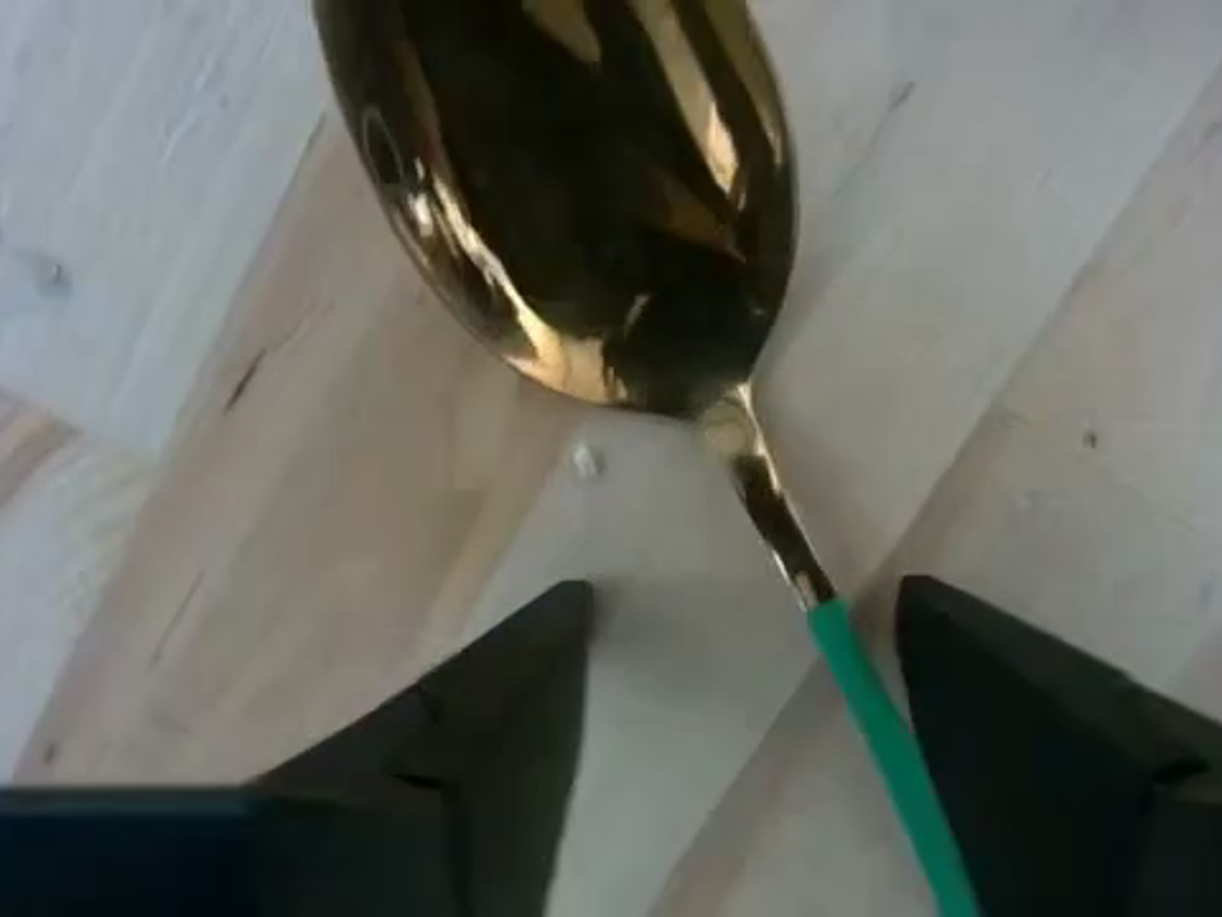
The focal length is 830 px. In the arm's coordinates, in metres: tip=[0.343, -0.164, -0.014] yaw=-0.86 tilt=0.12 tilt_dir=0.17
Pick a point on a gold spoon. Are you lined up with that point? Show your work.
Gold spoon: at (576, 207)
Spot straight below the gripper: (746, 605)
Gap right in the image ~ -0.020 m
Gap up in the image ~ 0.050 m
Image right, in the arm's axes = (cos(yaw), sin(yaw)) = (cos(-0.86), sin(-0.86)) = (0.652, -0.758)
Image up, in the arm's axes = (-sin(yaw), cos(yaw)) = (0.758, 0.652)
Move = gap right * image right + gap up * image up = -0.020 * (0.652, -0.758) + 0.050 * (0.758, 0.652) = (0.025, 0.048) m
New position = tip + move = (0.343, -0.164) + (0.025, 0.048) = (0.368, -0.116) m
Distance to move = sqrt(0.025**2 + 0.048**2) = 0.054 m
Lined up (within 0.02 m)? 0.054 >= 0.02, so no
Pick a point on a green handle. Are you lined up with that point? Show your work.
Green handle: at (884, 739)
Spot straight below the gripper: (746, 605)
Gap right in the image ~ 0.018 m
Gap up in the image ~ -0.018 m
Image right, in the arm's axes = (cos(yaw), sin(yaw)) = (cos(-0.86), sin(-0.86)) = (0.652, -0.758)
Image up, in the arm's axes = (-sin(yaw), cos(yaw)) = (0.758, 0.652)
Move = gap right * image right + gap up * image up = 0.018 * (0.652, -0.758) + (-0.018) * (0.758, 0.652) = (-0.002, -0.025) m
New position = tip + move = (0.343, -0.164) + (-0.002, -0.025) = (0.341, -0.189) m
Distance to move = sqrt((-0.002)**2 + (-0.025)**2) = 0.025 m
Lined up (within 0.02 m)? 0.025 >= 0.02, so no
